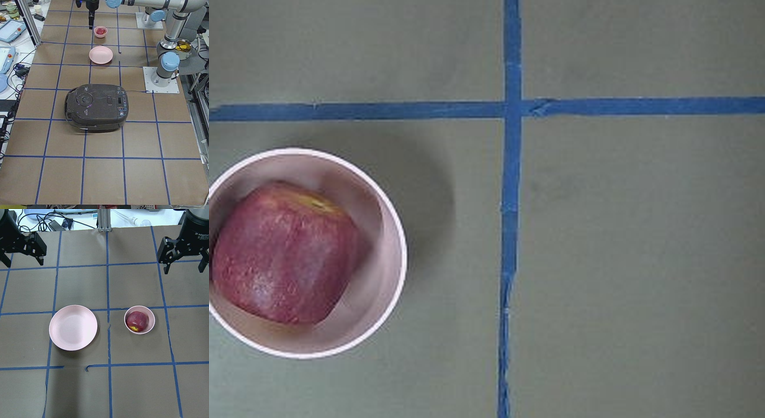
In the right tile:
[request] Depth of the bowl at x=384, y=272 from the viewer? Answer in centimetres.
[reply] roughly 45.0 cm
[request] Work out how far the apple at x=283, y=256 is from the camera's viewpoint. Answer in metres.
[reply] roughly 0.407 m
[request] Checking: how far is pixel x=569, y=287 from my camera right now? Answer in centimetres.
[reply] roughly 48.1 cm
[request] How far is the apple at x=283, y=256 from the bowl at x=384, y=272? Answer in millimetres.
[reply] roughly 67 mm
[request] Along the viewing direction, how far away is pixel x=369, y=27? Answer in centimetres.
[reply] roughly 44.2 cm
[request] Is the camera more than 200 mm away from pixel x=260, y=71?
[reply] yes
